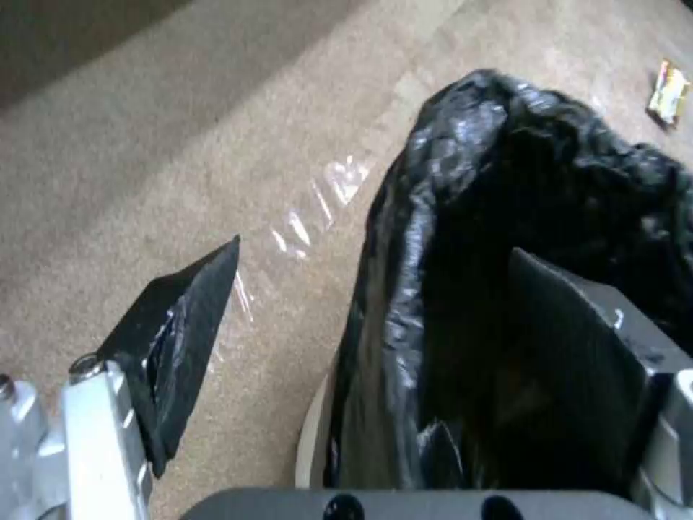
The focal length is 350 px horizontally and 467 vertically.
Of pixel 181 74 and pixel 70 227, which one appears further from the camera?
pixel 181 74

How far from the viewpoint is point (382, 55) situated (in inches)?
24.50

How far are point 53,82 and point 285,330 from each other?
340mm

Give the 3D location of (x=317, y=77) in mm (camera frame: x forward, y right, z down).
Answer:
(551, -43, -211)

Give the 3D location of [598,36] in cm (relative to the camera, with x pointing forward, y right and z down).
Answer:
(96.3, 69.5, -45.7)

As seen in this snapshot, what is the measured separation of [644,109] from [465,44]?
0.555 m

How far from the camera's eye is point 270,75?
51.9 cm

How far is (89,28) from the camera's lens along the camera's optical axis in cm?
44.1

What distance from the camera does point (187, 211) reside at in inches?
16.09

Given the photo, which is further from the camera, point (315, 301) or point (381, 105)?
point (381, 105)

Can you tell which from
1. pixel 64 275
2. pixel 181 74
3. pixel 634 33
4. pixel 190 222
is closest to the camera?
pixel 64 275

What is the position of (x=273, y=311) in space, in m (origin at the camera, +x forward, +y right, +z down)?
(0.403, -0.081, 0.045)

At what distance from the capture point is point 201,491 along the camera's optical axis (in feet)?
1.056

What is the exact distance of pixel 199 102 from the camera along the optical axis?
462 mm

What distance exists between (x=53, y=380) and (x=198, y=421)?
127mm

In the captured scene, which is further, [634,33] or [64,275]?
[634,33]

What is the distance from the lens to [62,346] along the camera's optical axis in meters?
0.326

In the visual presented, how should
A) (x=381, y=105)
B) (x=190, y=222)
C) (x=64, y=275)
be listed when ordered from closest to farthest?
(x=64, y=275) < (x=190, y=222) < (x=381, y=105)

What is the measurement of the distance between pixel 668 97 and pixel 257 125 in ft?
3.565

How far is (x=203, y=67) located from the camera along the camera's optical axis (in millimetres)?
482

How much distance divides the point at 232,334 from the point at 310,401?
0.100m

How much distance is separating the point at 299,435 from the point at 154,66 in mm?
391

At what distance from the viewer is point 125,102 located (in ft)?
1.396
